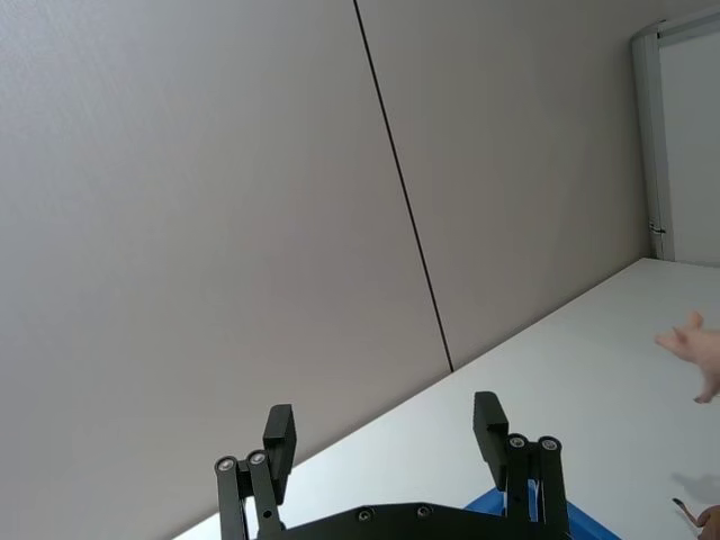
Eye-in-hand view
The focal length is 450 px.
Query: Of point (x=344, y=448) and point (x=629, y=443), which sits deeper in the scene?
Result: point (x=344, y=448)
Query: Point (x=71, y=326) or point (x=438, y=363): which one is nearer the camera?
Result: point (x=71, y=326)
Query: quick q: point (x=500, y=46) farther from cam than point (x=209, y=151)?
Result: yep
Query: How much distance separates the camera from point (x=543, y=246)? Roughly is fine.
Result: 65 cm
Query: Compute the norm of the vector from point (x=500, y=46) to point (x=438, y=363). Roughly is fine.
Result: 42 cm
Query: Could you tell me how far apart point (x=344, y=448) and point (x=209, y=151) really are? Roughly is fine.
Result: 36 cm
